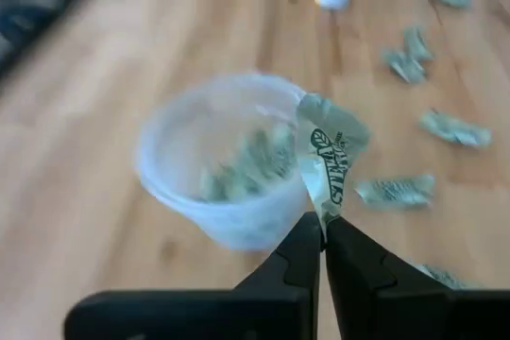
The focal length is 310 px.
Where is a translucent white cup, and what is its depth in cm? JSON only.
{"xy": [194, 131], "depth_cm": 20.8}
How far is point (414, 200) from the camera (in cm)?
22.5
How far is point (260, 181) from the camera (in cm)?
19.5
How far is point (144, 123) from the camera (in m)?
0.307
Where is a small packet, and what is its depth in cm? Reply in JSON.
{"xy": [401, 193], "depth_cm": 23.0}
